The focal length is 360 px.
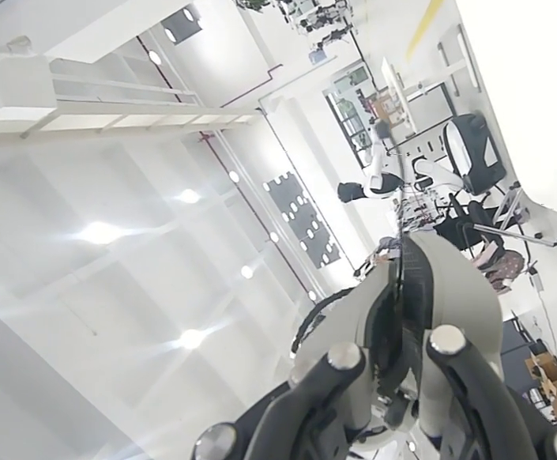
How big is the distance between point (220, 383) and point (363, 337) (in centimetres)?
600.9

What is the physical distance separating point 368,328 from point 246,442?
0.040 meters

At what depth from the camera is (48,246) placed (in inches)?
218.90

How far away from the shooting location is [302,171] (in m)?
7.484

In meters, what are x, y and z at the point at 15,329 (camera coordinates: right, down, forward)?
(-2.671, 1.126, 4.907)

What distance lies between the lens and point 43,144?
618.2cm

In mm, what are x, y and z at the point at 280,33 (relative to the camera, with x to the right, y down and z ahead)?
(160, -3358, 6625)

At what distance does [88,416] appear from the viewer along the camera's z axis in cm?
484.2

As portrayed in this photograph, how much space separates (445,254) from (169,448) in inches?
222.06

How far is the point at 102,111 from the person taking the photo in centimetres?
616.6

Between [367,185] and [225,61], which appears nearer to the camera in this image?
[367,185]

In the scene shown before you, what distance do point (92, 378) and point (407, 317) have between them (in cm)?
556.8

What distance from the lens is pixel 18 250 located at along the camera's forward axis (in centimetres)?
536.7

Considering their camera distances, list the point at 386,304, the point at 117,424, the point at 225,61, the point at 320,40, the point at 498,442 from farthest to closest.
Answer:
the point at 225,61 → the point at 320,40 → the point at 117,424 → the point at 386,304 → the point at 498,442

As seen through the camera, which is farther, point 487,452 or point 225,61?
point 225,61

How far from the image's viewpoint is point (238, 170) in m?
8.169

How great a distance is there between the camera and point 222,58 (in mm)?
7117

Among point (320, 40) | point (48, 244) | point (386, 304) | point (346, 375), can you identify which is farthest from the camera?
point (320, 40)

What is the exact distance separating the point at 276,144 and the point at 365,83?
7.231 feet

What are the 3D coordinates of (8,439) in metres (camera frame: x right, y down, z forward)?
(-2.732, 2.296, 4.784)

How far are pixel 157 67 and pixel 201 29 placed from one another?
113.7 cm

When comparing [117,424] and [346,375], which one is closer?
[346,375]

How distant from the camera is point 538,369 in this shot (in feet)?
10.763
